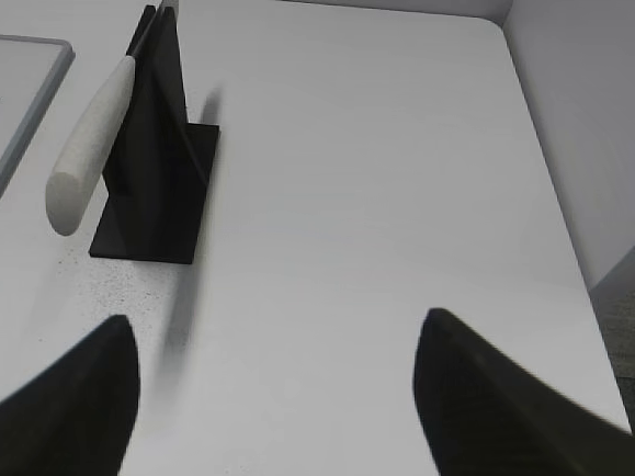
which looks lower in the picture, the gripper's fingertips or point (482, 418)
In the picture, point (482, 418) appears lower than the gripper's fingertips.

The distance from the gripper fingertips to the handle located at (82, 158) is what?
Estimated at 7.4 inches.

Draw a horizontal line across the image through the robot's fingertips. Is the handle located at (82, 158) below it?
No.

